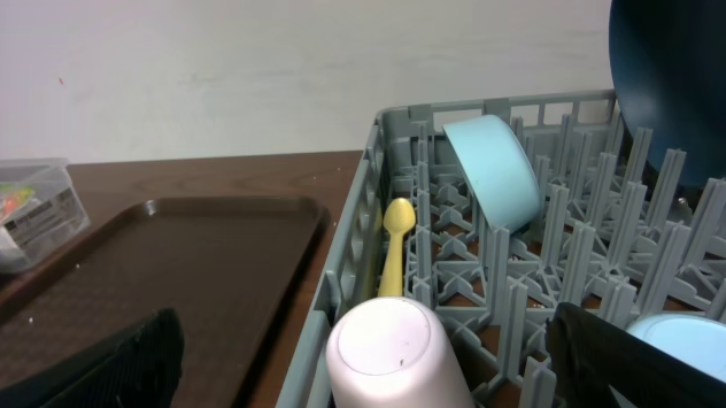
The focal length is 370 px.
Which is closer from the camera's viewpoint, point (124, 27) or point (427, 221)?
point (427, 221)

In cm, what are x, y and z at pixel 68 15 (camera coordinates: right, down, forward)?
(-49.0, -31.4, 60.6)

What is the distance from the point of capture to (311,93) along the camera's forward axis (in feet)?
1.96

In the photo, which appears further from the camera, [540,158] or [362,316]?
[540,158]

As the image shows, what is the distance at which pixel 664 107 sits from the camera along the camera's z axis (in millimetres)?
356

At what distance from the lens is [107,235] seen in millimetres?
483

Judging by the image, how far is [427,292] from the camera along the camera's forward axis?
293 millimetres

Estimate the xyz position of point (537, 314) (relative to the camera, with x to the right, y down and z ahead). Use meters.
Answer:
(0.131, 0.083, 0.281)

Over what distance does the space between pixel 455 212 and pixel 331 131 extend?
0.30m

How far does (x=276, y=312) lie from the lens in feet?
1.09

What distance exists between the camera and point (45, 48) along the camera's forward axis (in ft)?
2.11

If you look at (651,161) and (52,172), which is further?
(52,172)

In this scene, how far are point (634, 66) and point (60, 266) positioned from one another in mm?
669

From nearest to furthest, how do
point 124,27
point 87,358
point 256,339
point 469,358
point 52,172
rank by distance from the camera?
point 87,358 < point 469,358 < point 256,339 < point 52,172 < point 124,27

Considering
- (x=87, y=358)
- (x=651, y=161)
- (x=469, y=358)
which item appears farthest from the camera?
(x=651, y=161)

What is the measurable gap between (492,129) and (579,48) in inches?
11.92

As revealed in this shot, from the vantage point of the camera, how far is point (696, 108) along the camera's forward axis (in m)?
0.33

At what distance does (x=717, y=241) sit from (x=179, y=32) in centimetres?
71.4

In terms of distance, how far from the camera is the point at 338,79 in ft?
1.90

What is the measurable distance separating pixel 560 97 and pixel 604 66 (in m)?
0.13

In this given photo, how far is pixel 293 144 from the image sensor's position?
0.65 metres

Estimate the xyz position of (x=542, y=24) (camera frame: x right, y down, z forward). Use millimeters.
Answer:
(240, -239, 494)

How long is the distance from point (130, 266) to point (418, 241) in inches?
12.96
